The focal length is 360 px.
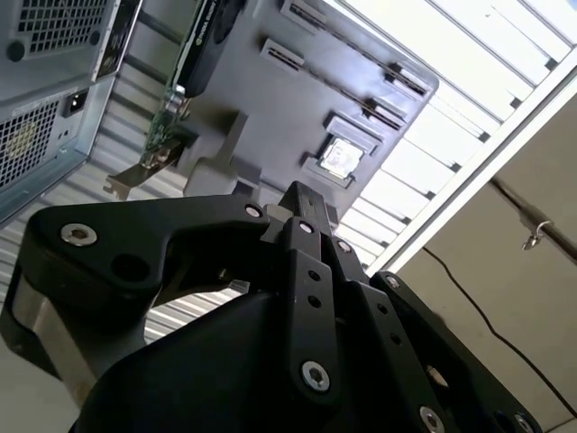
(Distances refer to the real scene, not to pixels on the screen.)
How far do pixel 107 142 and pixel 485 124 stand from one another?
38.4cm

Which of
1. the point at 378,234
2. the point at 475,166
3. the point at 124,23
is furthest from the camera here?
the point at 378,234

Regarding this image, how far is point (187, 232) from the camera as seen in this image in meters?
0.088

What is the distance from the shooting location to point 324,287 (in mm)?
89

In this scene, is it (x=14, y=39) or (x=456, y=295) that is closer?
(x=14, y=39)

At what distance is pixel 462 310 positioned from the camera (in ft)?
5.241

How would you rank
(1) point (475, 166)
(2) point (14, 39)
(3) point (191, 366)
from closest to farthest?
(3) point (191, 366), (2) point (14, 39), (1) point (475, 166)

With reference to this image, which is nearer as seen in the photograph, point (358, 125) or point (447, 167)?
point (358, 125)

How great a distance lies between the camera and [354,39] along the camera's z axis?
30.8 centimetres

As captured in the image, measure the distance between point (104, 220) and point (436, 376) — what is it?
0.093 meters

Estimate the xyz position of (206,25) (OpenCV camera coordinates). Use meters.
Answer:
(-0.055, -0.128, 0.239)

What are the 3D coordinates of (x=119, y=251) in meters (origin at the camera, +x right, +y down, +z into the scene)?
(-0.034, 0.007, 0.071)

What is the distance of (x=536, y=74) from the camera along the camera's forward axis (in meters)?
0.330

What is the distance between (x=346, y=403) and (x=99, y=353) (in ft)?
0.154

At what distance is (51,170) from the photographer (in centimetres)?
32.0

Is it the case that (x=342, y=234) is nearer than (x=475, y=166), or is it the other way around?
(x=475, y=166)

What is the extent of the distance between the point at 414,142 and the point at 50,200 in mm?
407

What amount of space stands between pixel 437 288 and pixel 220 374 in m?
1.628

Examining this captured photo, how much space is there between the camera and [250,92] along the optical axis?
1.085 feet

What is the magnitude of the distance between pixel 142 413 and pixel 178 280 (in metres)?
0.047

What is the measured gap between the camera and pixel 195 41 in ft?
0.802

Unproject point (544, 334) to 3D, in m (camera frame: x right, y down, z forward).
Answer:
(1.231, 0.566, 1.687)

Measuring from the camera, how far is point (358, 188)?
383 millimetres
